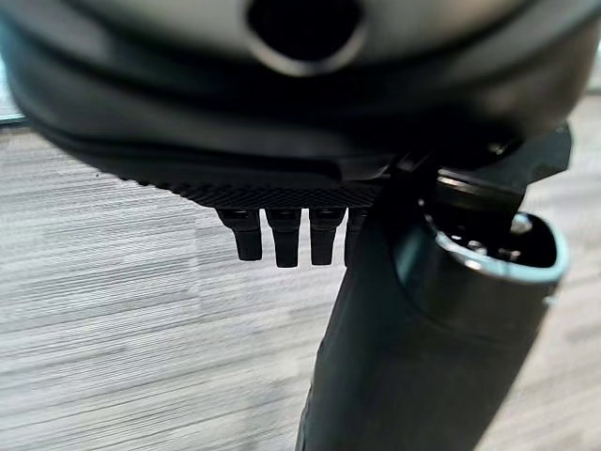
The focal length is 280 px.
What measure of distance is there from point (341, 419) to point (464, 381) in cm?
3.9

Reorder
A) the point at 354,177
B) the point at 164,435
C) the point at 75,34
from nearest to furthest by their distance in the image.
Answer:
1. the point at 75,34
2. the point at 354,177
3. the point at 164,435

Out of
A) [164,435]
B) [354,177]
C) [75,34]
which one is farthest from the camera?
[164,435]

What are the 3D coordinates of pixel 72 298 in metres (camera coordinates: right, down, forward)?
(-0.458, 0.117, 0.540)

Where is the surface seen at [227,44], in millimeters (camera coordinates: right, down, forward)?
(-12, -27, 41)

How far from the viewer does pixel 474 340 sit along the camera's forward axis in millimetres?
57

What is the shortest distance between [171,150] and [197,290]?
1.885 feet

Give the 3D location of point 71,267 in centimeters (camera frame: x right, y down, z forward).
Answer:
(-47.2, 6.0, 55.4)

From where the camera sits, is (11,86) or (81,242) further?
(81,242)

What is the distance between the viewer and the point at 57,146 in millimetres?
57

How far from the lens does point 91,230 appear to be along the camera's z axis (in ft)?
1.899

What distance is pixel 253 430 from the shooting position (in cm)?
52.6

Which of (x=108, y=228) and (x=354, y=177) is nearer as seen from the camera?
(x=354, y=177)

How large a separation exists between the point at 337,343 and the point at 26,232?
0.753m

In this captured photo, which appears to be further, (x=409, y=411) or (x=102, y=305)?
(x=102, y=305)

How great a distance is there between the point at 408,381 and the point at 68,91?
0.284 feet

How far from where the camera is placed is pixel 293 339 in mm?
564

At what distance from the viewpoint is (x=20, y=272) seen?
21.23 inches

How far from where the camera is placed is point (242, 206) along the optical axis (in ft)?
0.295

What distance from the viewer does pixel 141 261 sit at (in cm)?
57.5

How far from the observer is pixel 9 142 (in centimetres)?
60.9

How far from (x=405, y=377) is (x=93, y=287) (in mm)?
663

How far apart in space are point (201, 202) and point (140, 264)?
0.582 meters
